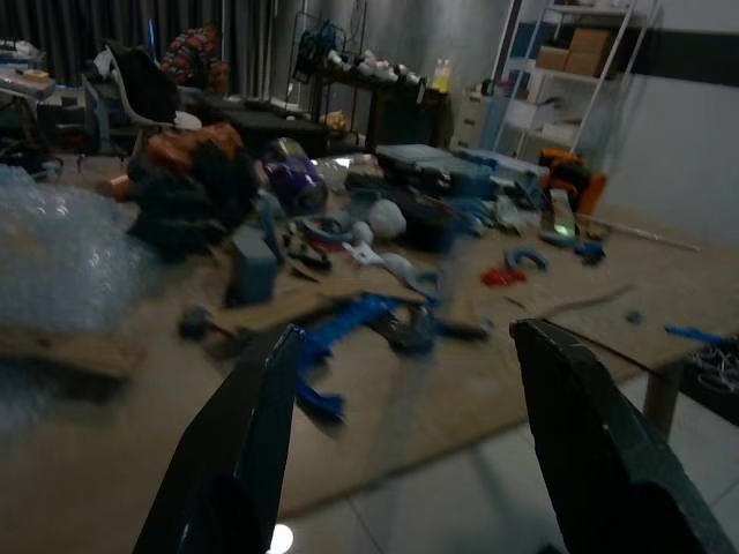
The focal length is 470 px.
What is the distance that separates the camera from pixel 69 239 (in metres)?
0.330

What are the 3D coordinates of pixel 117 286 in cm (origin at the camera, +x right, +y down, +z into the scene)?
(-19.3, 0.9, 34.8)

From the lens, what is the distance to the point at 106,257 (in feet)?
1.148

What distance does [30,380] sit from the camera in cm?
28.3

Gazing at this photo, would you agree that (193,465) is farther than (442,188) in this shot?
No

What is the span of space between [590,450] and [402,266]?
445mm

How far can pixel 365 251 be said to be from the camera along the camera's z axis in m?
0.554

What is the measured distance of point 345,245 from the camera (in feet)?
1.851

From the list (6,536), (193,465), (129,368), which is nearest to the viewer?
(193,465)

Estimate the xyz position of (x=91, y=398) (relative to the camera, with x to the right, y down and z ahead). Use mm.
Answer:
(-174, 76, 285)

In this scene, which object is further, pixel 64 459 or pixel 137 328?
pixel 137 328

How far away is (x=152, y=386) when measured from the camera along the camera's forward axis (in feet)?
1.001

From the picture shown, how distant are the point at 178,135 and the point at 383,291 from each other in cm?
37.5

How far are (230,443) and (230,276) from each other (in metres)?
0.383

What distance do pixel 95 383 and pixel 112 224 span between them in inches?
5.67

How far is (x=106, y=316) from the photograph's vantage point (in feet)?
1.068

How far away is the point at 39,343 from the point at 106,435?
0.072 metres

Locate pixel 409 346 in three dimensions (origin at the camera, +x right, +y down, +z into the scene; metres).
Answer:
(0.030, 0.062, 0.406)

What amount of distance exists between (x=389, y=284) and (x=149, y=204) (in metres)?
0.245

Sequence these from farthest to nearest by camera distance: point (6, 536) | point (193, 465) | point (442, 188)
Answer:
1. point (442, 188)
2. point (6, 536)
3. point (193, 465)

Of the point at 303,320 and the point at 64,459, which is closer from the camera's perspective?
the point at 64,459

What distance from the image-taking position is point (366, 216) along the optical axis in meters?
0.639

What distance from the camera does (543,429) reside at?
9.1 centimetres
